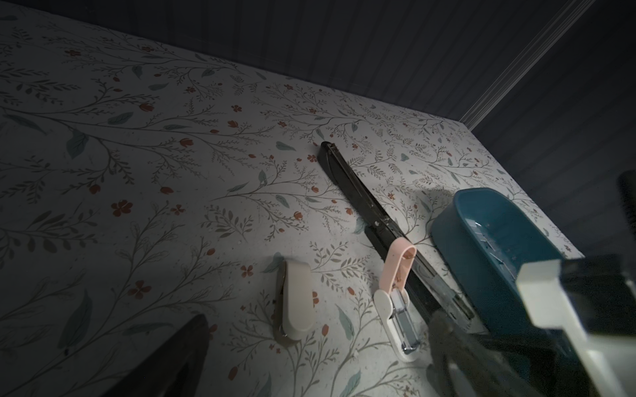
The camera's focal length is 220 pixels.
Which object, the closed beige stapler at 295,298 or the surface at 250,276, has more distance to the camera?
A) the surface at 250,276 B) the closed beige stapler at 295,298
A
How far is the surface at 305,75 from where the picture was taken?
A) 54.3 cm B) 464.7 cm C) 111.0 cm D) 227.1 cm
A
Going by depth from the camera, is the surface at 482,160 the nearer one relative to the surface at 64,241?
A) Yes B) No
B
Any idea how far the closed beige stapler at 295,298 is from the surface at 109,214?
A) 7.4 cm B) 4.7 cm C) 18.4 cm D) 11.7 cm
C
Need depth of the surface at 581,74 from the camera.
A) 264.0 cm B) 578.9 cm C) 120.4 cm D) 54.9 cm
D
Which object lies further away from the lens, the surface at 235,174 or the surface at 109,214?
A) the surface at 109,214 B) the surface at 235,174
B
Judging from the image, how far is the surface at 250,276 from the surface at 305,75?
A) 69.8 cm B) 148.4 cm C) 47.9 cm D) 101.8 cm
C
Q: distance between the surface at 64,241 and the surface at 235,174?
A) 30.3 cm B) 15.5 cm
B
